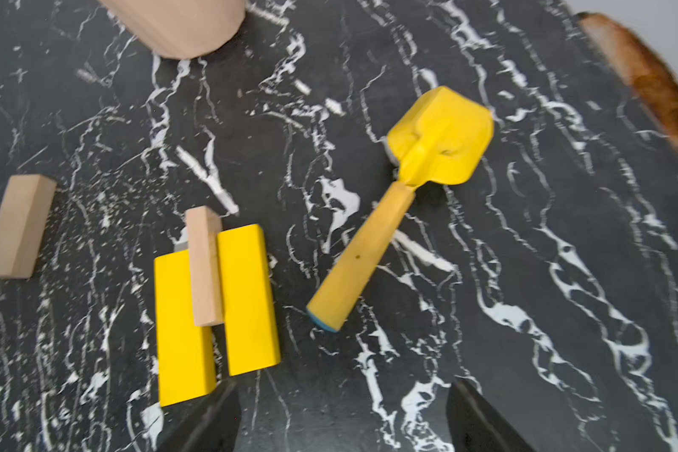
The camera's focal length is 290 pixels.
Looking at the image, is the yellow toy shovel situated on the gripper's left or right?
1. right
2. left
-> 1.
Distance, please: fingertips to the tan plank.
1. 8 centimetres
2. 22 centimetres
3. 14 centimetres
-> 3.
Compute the distance along the gripper's forward axis from the finger tips to the yellow toy shovel.
1. 17 centimetres
2. 11 centimetres
-> 2.
What is the up/down distance the TCP must travel in the tool frame to align with the yellow toy shovel?
-> Up: 1 centimetre.
